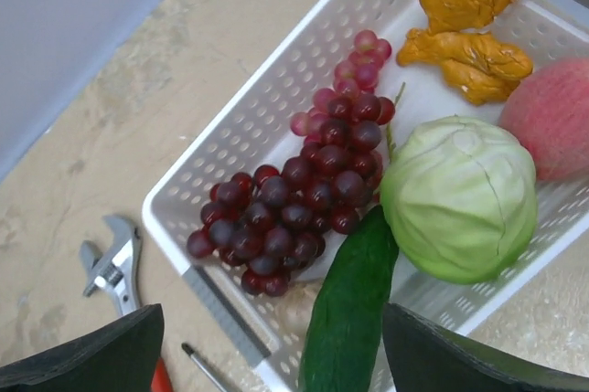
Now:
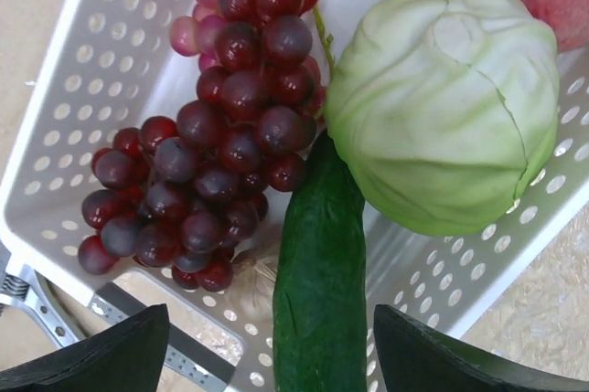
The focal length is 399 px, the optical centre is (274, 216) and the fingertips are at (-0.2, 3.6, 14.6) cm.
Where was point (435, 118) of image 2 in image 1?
[446, 182]
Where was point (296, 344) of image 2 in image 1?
[325, 334]
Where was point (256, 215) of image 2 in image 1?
[316, 249]
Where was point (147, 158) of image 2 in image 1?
[252, 191]
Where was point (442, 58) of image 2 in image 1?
[455, 150]
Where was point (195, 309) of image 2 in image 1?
[253, 312]
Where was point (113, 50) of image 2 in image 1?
[254, 122]
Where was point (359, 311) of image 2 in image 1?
[377, 324]
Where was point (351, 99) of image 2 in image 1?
[398, 169]
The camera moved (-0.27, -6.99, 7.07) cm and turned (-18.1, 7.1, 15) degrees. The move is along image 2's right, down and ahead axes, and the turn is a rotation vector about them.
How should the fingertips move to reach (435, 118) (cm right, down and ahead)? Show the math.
Match in image 1: (446, 182)
Lens distortion: small
Without the rotation = (446, 182) rotated by (18.1, -7.1, -15) degrees = (372, 12)
Shift in y = 12 - 118 = -106 px
Pixels from centre = 12 - 216 = -204 px
Depth = (focal length * move down - pixels from centre * move ahead) / shift = (399 * (-6.99) - (-204) * 7.07) / (-106) = (-2789.01 - (-1442.28)) / (-106) = -1346.73 / (-106) = 12.7 cm
Right of the camera = (x - centre x) * depth / focal length = (435 - 274) * 12.7 / 399 = 5.1 cm
Down from the camera = (y - centre y) * depth / focal length = (118 - 216) * 12.7 / 399 = -3.1 cm
From the fingertips = (right, down, depth) - fingertips = (5.1, -3.1, 12.7) - (-0.2, 3.6, 14.6) = (5.3, -6.7, -1.9) cm
Between the fingers? no
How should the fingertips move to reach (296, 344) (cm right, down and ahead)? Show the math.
Match in image 1: (325, 334)
Lens distortion: small
Without the rotation = (325, 334) rotated by (18.1, -7.1, -15) degrees = (286, 195)
Shift in y = 195 - 344 = -149 px
Pixels from centre = 195 - 216 = -21 px
Depth = (focal length * move down - pixels from centre * move ahead) / shift = (399 * (-6.99) - (-21) * 7.07) / (-149) = (-2789.01 - (-148.47)) / (-149) = -2640.54 / (-149) = 17.7 cm
Right of the camera = (x - centre x) * depth / focal length = (296 - 274) * 17.7 / 399 = 1.0 cm
Down from the camera = (y - centre y) * depth / focal length = (344 - 216) * 17.7 / 399 = 5.7 cm
From the fingertips = (right, down, depth) - fingertips = (1.0, 5.7, 17.7) - (-0.2, 3.6, 14.6) = (1.2, 2.1, 3.1) cm
Between the fingers? no
